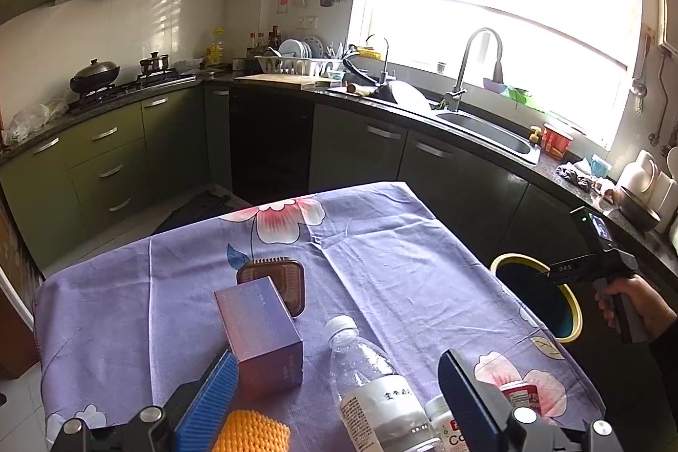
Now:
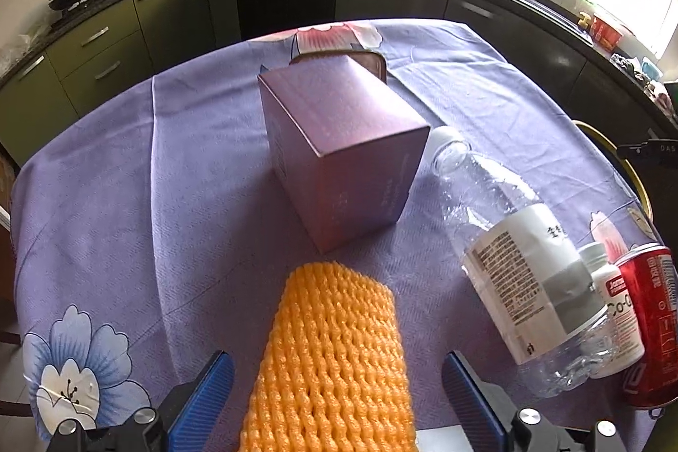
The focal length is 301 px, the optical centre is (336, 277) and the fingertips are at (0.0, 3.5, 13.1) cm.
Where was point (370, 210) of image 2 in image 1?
[277, 380]
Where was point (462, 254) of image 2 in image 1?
[338, 406]
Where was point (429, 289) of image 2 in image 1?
[317, 427]
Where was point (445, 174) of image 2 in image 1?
[335, 352]
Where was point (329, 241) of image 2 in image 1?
[254, 396]
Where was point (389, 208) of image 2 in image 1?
[291, 378]
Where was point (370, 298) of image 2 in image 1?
[270, 432]
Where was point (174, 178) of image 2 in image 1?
[164, 335]
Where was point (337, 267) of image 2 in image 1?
[253, 414]
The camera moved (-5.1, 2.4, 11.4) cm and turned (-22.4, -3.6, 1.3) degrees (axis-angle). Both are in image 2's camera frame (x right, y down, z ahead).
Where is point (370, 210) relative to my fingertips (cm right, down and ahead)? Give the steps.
In image 1: (277, 380)
Lens distortion: small
With the camera's turn undone = (277, 380) rotated by (22.4, 3.6, -1.3) degrees = (300, 259)
Shift in x = 300 − 370 = -70 px
Pixels from centre = 300 − 336 = -36 px
Depth = (focal length × move right − pixels from centre × move ahead) / shift = (301 × (-5.1) − (-36) × 11.4) / (-70) = (-1535.1 − (-410.4)) / (-70) = -1124.7 / (-70) = 16.1 cm
Right of the camera = (x − centre x) × depth / focal length = (370 − 336) × 16.1 / 301 = 1.8 cm
Down from the camera = (y − centre y) × depth / focal length = (210 − 277) × 16.1 / 301 = -3.6 cm
From the fingertips = (right, down, depth) − fingertips = (1.8, -3.6, 16.1) − (0.0, 3.5, 13.1) = (1.8, -7.1, 3.0) cm
Between the fingers? no
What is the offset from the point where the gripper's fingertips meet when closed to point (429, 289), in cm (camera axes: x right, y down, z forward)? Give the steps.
In image 1: (317, 427)
Lens distortion: large, but it mostly cancels out here
With the camera's turn undone = (317, 427) rotated by (22.4, 3.6, -1.3) degrees = (339, 299)
Shift in x = 339 − 429 = -90 px
Pixels from centre = 339 − 336 = 3 px
Depth = (focal length × move right − pixels from centre × move ahead) / shift = (301 × (-5.1) − 3 × 11.4) / (-90) = (-1535.1 − 34.2) / (-90) = -1569.3 / (-90) = 17.4 cm
Right of the camera = (x − centre x) × depth / focal length = (429 − 336) × 17.4 / 301 = 5.4 cm
Down from the camera = (y − centre y) × depth / focal length = (289 − 277) × 17.4 / 301 = 0.7 cm
From the fingertips = (right, down, depth) − fingertips = (5.4, 0.7, 17.4) − (0.0, 3.5, 13.1) = (5.4, -2.8, 4.3) cm
Between the fingers? no
